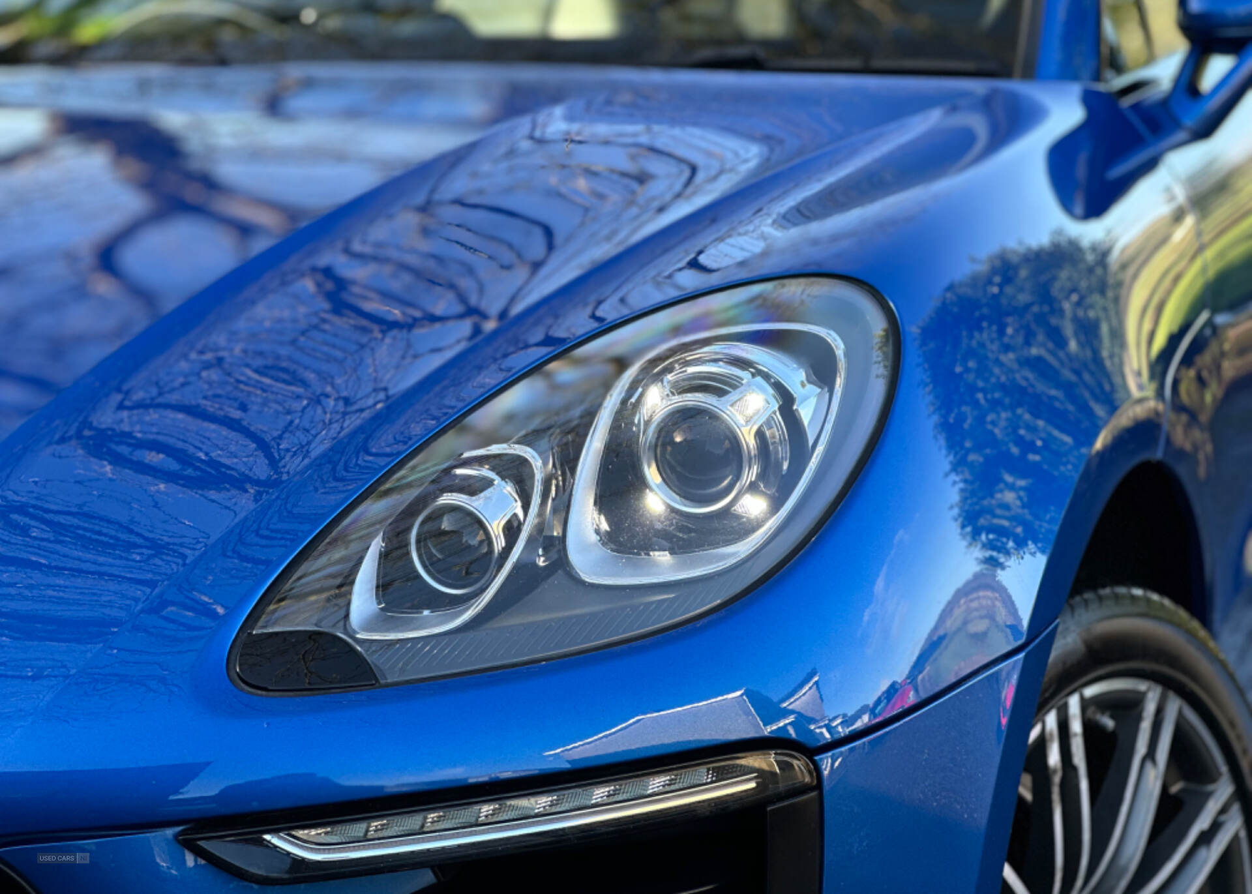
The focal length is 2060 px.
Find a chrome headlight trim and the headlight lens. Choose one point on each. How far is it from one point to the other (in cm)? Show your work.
Chrome headlight trim: pixel (688, 564), depth ≈ 163.9 cm
Headlight lens: pixel (591, 497), depth ≈ 169.1 cm
Offset in the image plane ≈ 9.4 cm
Depth offset = 169.1 - 163.9 = 5.2 cm
Distance = sqrt(offset in the image plane^2 + depth offset^2) = sqrt(9.4^2 + 5.2^2) = 10.7 cm
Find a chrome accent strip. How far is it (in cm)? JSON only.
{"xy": [510, 827], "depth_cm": 156.1}
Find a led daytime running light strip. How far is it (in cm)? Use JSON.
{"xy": [552, 812], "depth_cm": 156.2}
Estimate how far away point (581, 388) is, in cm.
174.8
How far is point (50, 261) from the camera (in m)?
2.088
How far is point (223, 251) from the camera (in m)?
2.088
